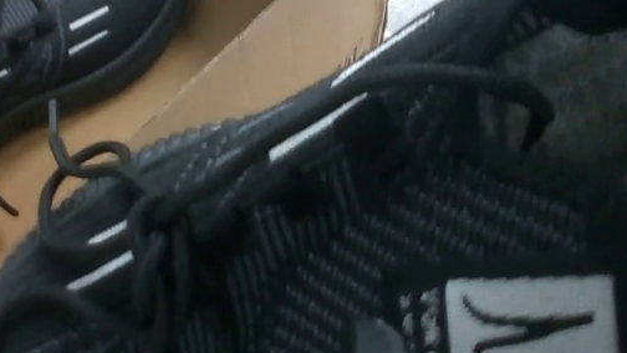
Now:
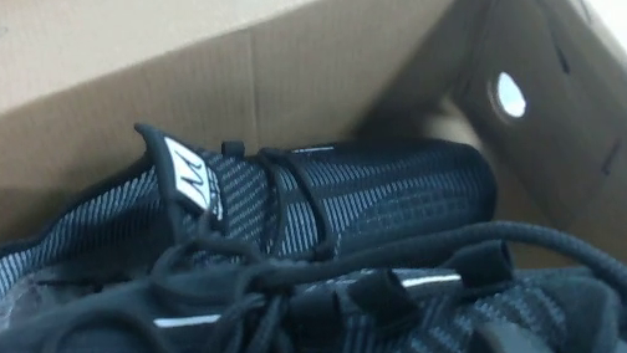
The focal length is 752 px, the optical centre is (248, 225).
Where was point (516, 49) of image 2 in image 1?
out of view
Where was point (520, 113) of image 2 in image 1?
out of view
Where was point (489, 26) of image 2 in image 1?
out of view
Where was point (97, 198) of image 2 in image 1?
out of view
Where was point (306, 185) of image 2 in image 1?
out of view
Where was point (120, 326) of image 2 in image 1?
moved
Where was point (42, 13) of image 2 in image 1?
out of view
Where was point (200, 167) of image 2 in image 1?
out of view
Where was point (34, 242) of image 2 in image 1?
out of view
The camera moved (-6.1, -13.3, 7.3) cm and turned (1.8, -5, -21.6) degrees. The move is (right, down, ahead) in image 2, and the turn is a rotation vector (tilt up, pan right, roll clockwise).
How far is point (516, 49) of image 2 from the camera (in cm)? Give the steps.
Same point in image 1: out of view, so can't triangulate
Estimated depth ≈ 38.0 cm
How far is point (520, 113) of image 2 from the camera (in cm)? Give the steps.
Same point in image 1: out of view, so can't triangulate
Estimated depth ≈ 40.3 cm
